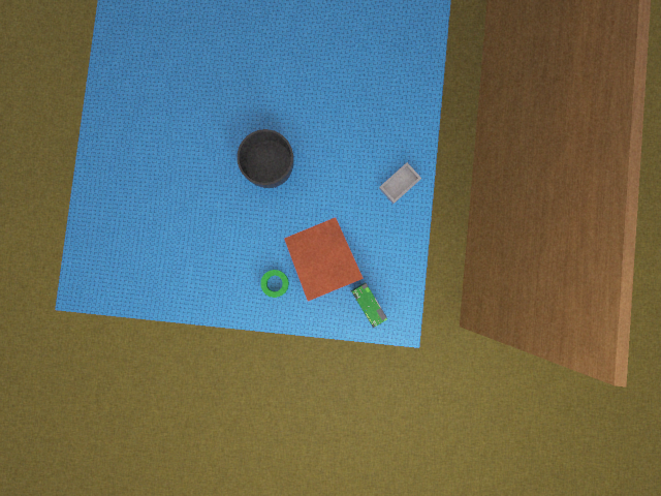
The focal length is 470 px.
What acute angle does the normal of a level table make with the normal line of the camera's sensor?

4°.

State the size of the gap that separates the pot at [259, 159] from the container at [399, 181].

0.176 metres.

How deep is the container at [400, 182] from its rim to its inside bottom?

0.011 metres.

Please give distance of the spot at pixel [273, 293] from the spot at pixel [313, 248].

0.119 metres.

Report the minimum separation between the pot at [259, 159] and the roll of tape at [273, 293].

0.162 metres.

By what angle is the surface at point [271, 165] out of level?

0°.

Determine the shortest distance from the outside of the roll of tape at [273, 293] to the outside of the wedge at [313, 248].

0.023 metres.

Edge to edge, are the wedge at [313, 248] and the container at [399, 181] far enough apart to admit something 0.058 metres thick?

Yep.

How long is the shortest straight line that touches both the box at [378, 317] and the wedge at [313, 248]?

0.010 metres.

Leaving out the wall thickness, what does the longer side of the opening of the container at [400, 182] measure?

0.065 metres.

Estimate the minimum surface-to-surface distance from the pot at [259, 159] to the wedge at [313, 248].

0.101 metres.

